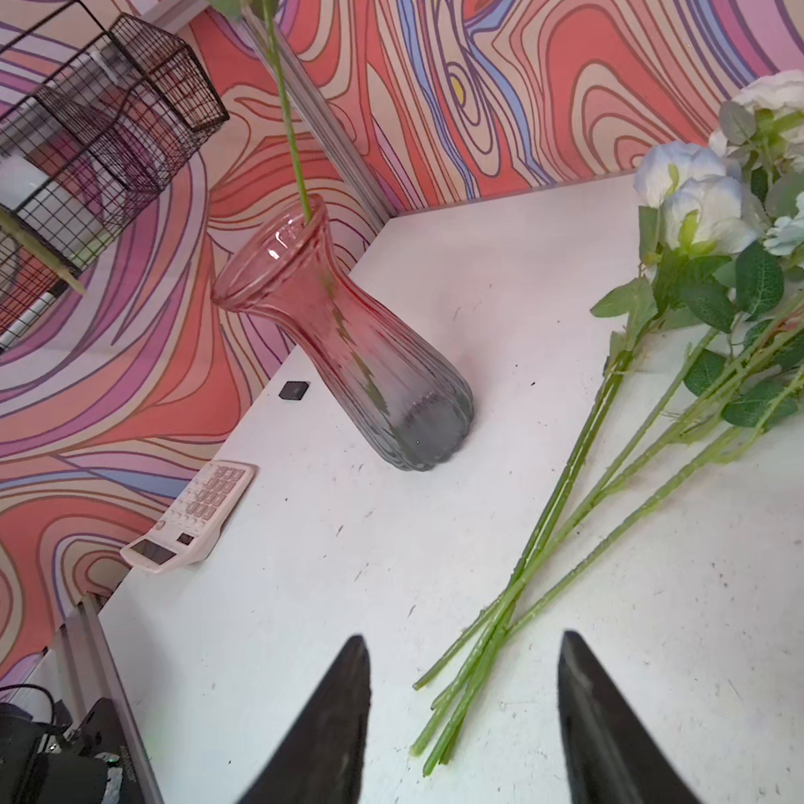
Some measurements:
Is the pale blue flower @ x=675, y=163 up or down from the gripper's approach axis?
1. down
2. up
2
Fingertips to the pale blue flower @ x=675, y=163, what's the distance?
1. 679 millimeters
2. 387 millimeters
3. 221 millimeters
2
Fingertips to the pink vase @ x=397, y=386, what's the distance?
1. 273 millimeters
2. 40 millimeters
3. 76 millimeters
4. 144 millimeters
1
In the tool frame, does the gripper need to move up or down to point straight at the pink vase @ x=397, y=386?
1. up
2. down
2
